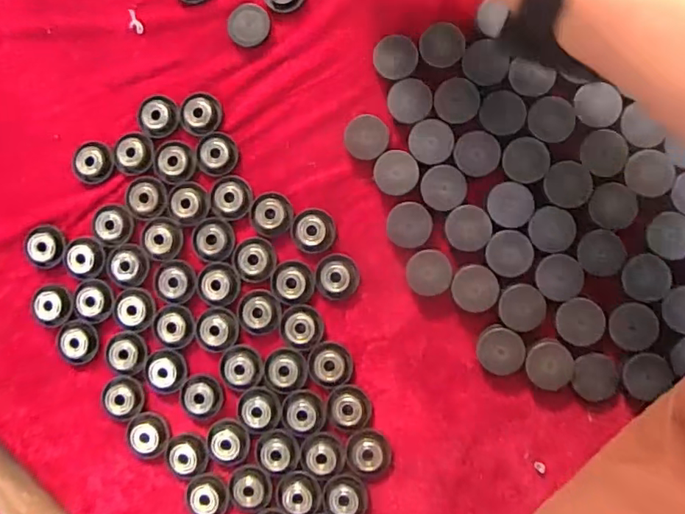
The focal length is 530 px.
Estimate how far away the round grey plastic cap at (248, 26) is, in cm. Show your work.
Opposite edges: (248, 3), (248, 49)
Physical size ≈ 3.5 cm
Size in pixels = 49 - 3 = 46 px
Depth = focal length · physical size / size in pixels = 530 · 3.5 / 46 = 40.3 cm
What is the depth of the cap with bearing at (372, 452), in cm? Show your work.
Opposite edges: (370, 429), (371, 481)
Physical size ≈ 3.8 cm
Size in pixels = √((371 - 370)² + (481 - 429)²) = 52 px
Depth = focal length · physical size / size in pixels = 530 · 3.8 / 52 = 38.7 cm
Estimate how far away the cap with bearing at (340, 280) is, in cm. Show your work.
Opposite edges: (337, 254), (337, 301)
Physical size ≈ 3.5 cm
Size in pixels = 301 - 254 = 47 px
Depth = focal length · physical size / size in pixels = 530 · 3.5 / 47 = 39.5 cm
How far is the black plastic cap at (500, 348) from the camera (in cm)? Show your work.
Opposite edges: (499, 325), (499, 377)
Physical size ≈ 3.7 cm
Size in pixels = 377 - 325 = 52 px
Depth = focal length · physical size / size in pixels = 530 · 3.7 / 52 = 37.7 cm
